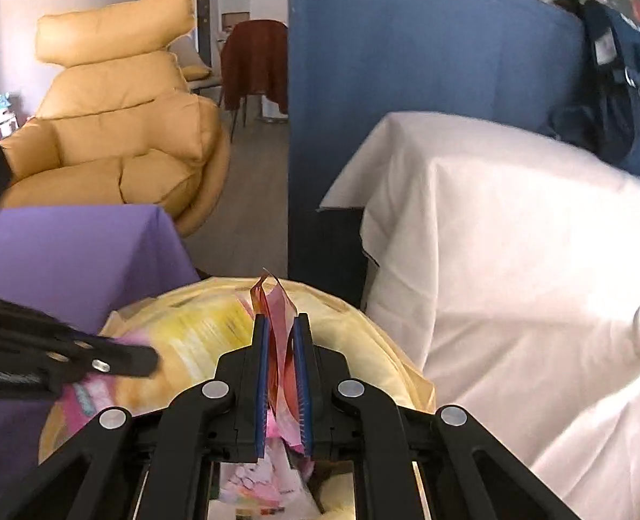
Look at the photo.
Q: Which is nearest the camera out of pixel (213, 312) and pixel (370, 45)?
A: Pixel (213, 312)
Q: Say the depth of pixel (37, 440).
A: 16.4 cm
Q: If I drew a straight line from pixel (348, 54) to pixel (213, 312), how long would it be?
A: 45.0 cm
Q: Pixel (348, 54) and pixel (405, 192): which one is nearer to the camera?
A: Pixel (405, 192)
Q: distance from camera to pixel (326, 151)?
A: 55.5 cm
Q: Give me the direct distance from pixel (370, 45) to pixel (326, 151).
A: 20.0 cm
